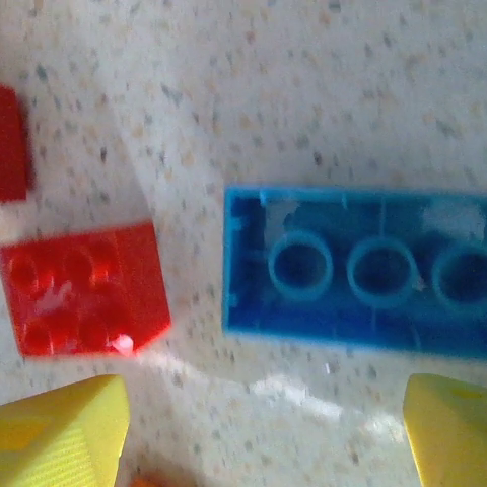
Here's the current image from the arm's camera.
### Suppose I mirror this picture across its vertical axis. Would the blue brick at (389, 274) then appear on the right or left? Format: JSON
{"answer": "left"}

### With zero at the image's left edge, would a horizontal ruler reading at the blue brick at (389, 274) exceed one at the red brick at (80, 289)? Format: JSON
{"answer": "yes"}

